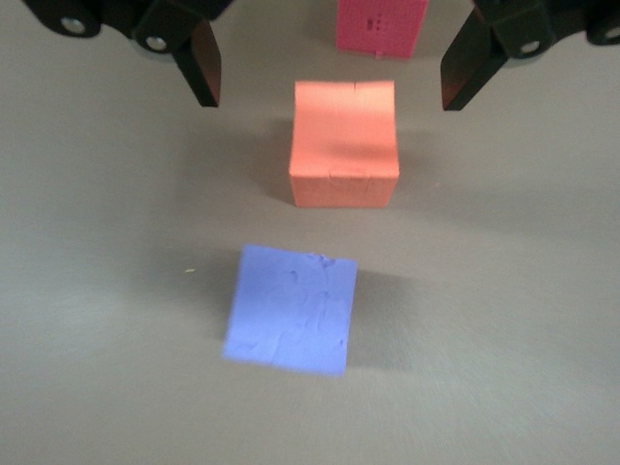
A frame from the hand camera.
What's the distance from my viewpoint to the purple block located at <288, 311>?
approximately 19.1 cm
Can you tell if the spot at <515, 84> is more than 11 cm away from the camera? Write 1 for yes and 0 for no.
1
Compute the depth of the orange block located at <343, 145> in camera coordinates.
approximately 21.7 cm
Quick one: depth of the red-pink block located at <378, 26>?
approximately 27.0 cm
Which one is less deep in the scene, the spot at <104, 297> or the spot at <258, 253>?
the spot at <258, 253>
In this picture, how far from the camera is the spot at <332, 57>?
approximately 29.6 cm
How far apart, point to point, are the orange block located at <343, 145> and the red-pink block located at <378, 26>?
approximately 11.5 cm
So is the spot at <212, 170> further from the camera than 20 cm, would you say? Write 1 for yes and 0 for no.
1
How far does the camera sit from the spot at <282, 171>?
approximately 27.3 cm
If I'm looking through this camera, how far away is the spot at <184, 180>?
approximately 27.5 cm
